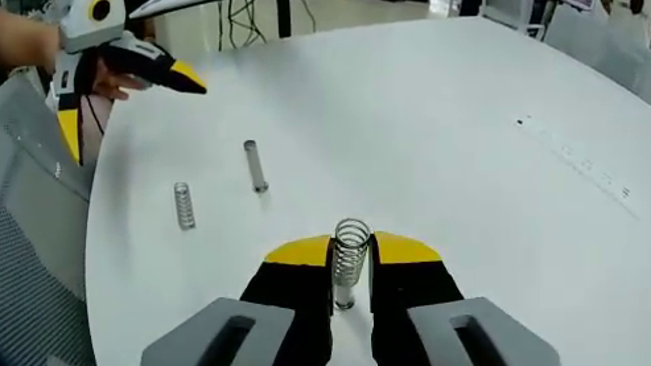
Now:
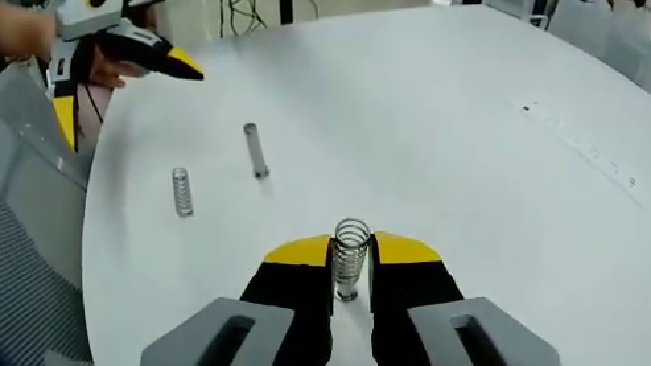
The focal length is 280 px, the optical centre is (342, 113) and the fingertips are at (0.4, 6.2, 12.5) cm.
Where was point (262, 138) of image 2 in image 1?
[261, 154]
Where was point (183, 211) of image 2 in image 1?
[185, 224]
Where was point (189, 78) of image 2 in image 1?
[191, 92]
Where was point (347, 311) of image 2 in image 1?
[345, 318]
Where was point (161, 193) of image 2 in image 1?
[164, 206]
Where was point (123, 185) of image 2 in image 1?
[126, 198]
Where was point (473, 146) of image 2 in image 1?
[467, 160]
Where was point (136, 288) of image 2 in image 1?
[140, 297]
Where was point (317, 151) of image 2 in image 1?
[314, 166]
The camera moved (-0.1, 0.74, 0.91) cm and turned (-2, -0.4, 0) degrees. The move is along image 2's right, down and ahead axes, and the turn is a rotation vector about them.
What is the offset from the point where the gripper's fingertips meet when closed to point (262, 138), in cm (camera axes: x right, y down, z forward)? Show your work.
In image 1: (261, 154)
Lens distortion: small
With the camera's turn undone = (261, 154) rotated by (2, 0.4, 0) degrees = (263, 144)
Parallax in y = 144 − 138 = 6 px, too small to triangulate
Estimated depth ≈ 30.1 cm
Right of the camera ≈ -9.0 cm
Down from the camera ≈ 2.7 cm
From the fingertips = (right, down, depth) − fingertips = (-9.0, 2.7, 30.1) − (0.4, 6.2, 12.5) = (-9.4, -3.5, 17.6) cm
Between the fingers? no
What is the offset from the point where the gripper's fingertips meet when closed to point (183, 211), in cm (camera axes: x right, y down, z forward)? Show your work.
In image 1: (185, 224)
Lens distortion: too large to triangulate
Estimated depth ≈ 20.9 cm
Right of the camera ≈ -14.2 cm
Down from the camera ≈ 8.7 cm
From the fingertips = (right, down, depth) − fingertips = (-14.2, 8.7, 20.9) − (0.4, 6.2, 12.5) = (-14.6, 2.5, 8.4) cm
Between the fingers? no
